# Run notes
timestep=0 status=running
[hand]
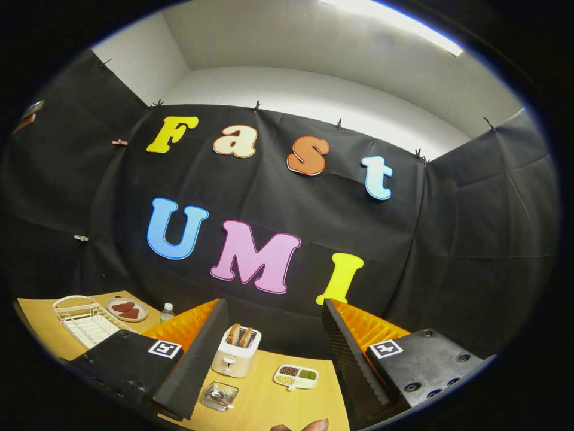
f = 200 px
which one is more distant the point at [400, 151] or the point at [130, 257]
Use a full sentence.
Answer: Of the point at [400, 151] and the point at [130, 257], the one farther from the camera is the point at [400, 151].
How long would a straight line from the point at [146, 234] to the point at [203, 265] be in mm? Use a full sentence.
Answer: A string stretched from the point at [146, 234] to the point at [203, 265] would measure 366 millimetres.
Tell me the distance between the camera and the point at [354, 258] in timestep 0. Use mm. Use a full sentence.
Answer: The depth of the point at [354, 258] in timestep 0 is 830 millimetres.
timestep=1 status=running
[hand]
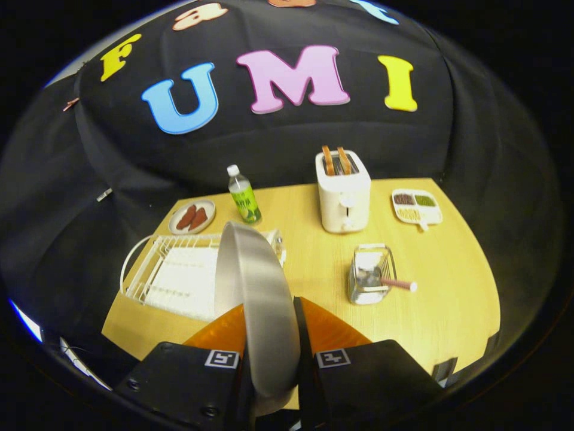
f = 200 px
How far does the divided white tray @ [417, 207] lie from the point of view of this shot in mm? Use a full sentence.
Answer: The distance from the camera to the divided white tray @ [417, 207] is 484 millimetres.
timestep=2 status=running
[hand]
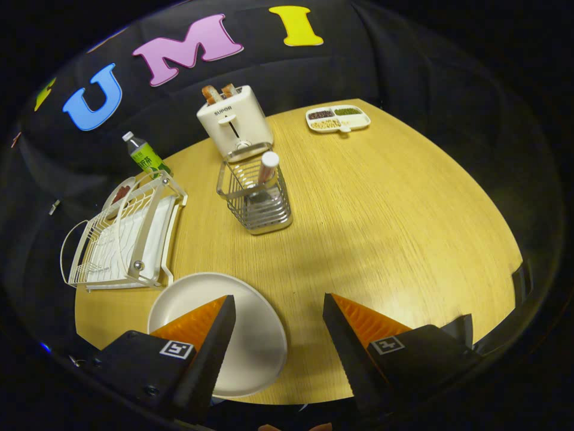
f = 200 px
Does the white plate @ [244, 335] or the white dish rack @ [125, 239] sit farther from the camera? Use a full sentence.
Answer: Of the pair the white plate @ [244, 335] and the white dish rack @ [125, 239], the one farther out is the white dish rack.
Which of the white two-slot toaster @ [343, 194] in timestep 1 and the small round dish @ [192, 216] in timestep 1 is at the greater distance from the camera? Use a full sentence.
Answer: Between the white two-slot toaster @ [343, 194] in timestep 1 and the small round dish @ [192, 216] in timestep 1, the object deeper in the scene is the small round dish.
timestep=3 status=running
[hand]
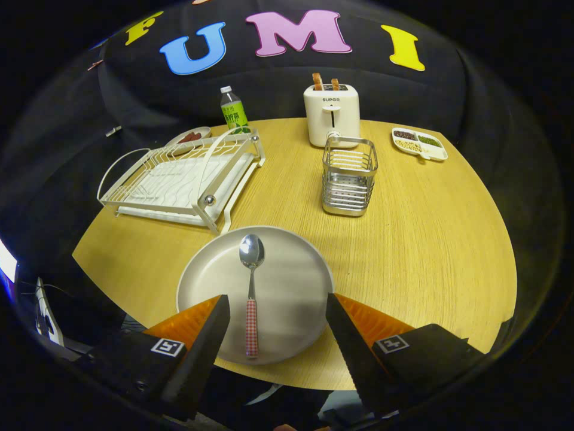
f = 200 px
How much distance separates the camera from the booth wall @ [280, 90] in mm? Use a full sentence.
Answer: In camera coordinates, the booth wall @ [280, 90] has a depth of 590 millimetres.
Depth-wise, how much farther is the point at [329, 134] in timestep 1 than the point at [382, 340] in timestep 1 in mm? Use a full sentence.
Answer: The additional distance from the camera to the point at [329, 134] in timestep 1, beyond the point at [382, 340] in timestep 1, is 386 millimetres.
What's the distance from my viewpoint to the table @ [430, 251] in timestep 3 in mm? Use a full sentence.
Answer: The distance between the camera and the table @ [430, 251] in timestep 3 comes out to 228 millimetres.
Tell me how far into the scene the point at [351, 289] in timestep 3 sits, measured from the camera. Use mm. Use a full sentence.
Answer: The depth of the point at [351, 289] in timestep 3 is 216 millimetres.
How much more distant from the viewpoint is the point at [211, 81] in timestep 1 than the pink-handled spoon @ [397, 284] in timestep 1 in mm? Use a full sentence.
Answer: Measured from the camera, the point at [211, 81] in timestep 1 sits behind the pink-handled spoon @ [397, 284] in timestep 1 by 207 millimetres.
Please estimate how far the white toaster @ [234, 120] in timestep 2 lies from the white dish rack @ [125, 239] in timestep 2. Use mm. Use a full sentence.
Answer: Going straight from the white toaster @ [234, 120] in timestep 2 to the white dish rack @ [125, 239] in timestep 2 covers 408 millimetres.
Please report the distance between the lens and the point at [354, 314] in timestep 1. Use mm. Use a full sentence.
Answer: The estimated depth of the point at [354, 314] in timestep 1 from the camera is 315 millimetres.
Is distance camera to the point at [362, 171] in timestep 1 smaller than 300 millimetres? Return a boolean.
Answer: false
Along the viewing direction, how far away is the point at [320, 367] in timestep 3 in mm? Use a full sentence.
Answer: From where the picture was taken, the point at [320, 367] in timestep 3 is about 153 millimetres away.
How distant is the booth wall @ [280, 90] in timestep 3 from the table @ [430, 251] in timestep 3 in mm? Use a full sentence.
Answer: A straight line from the table @ [430, 251] in timestep 3 to the booth wall @ [280, 90] in timestep 3 would be 734 millimetres long.
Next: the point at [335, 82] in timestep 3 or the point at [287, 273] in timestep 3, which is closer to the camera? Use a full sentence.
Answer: The point at [335, 82] in timestep 3 and the point at [287, 273] in timestep 3 differ in depth, and the closer of them is the point at [287, 273] in timestep 3.
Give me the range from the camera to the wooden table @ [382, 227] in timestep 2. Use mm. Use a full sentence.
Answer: The z-distance from the camera to the wooden table @ [382, 227] in timestep 2 is 233 millimetres.
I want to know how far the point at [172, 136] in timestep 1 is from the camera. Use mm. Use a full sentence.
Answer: The distance between the lens and the point at [172, 136] in timestep 1 is 621 millimetres.
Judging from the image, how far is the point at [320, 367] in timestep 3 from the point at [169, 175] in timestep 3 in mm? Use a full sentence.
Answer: Going straight from the point at [320, 367] in timestep 3 to the point at [169, 175] in timestep 3 covers 588 millimetres.
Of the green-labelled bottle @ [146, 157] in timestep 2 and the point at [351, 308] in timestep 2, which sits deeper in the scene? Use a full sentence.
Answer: Of the pair the green-labelled bottle @ [146, 157] in timestep 2 and the point at [351, 308] in timestep 2, the one farther out is the green-labelled bottle @ [146, 157] in timestep 2.
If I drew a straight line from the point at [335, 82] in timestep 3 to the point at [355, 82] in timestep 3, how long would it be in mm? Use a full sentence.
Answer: As the crow flies, the point at [335, 82] in timestep 3 to the point at [355, 82] in timestep 3 is 289 millimetres.
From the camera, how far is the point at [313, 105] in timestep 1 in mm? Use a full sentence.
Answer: The camera sees the point at [313, 105] in timestep 1 at a depth of 565 millimetres.
